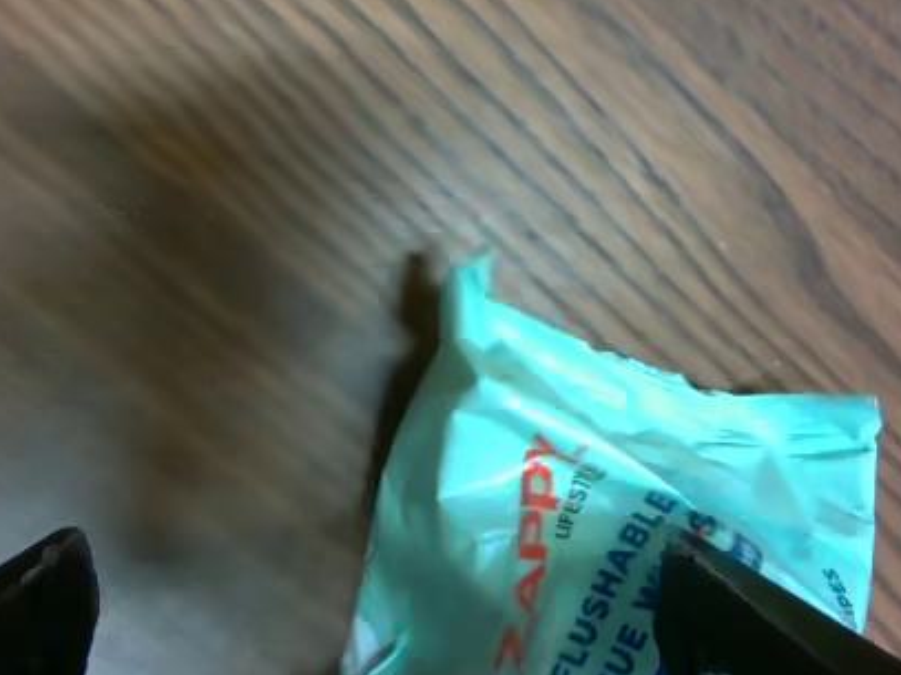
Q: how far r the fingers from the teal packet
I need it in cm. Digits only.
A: 3.2
